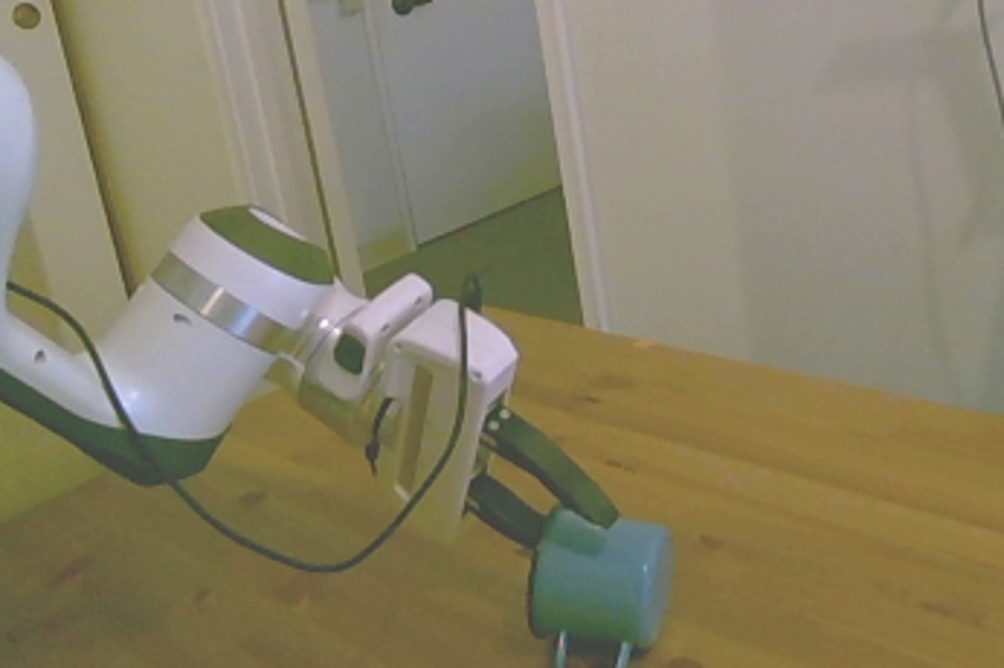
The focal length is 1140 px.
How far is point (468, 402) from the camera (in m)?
0.716
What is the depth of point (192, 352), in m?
0.685
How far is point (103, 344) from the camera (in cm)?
69.9
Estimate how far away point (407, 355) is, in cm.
72.6
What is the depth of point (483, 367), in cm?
70.0
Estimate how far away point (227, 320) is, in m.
0.691
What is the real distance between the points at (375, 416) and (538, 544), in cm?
13.8
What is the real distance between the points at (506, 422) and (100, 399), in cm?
23.9
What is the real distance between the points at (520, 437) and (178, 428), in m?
0.206
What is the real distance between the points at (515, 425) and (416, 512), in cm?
13.9
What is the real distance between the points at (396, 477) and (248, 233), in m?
0.220
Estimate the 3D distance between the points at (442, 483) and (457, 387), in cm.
10.0
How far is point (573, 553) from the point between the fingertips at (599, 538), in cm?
3.1
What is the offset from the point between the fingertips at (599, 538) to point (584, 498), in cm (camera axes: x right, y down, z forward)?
-0.8, -3.3, -2.5
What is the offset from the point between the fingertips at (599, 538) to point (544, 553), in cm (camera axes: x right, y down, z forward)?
-3.7, 1.7, 2.2
